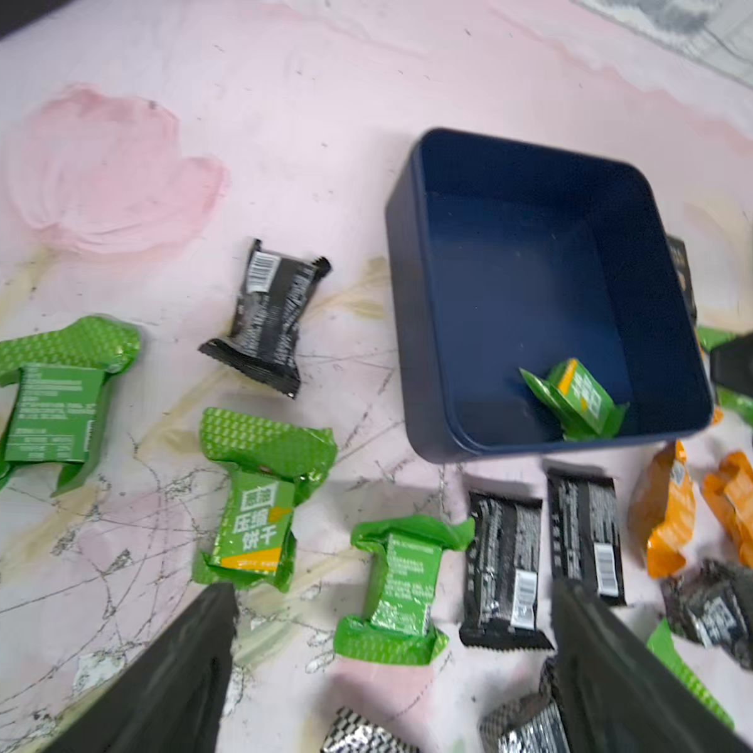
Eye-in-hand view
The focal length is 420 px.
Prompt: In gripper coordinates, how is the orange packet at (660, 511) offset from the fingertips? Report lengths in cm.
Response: 16.7 centimetres right / 10.7 centimetres down / 13.6 centimetres forward

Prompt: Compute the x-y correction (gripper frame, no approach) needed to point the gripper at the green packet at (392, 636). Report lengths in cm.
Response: 0.1 centimetres left / 11.8 centimetres down

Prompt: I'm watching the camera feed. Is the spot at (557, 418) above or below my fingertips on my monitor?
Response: above

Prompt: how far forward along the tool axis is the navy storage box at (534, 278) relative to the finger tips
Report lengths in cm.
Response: 25.3 centimetres

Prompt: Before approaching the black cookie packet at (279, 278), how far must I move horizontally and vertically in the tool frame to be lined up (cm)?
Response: 6.3 centimetres left / 2.4 centimetres up

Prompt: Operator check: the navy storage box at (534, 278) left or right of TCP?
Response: right

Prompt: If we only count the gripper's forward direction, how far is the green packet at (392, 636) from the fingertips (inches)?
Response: 2.7 inches

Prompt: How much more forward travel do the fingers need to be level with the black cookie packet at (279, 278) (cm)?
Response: 16.6 centimetres

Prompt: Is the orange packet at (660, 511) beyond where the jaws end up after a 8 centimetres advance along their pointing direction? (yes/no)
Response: yes

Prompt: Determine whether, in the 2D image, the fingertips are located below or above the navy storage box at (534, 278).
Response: below

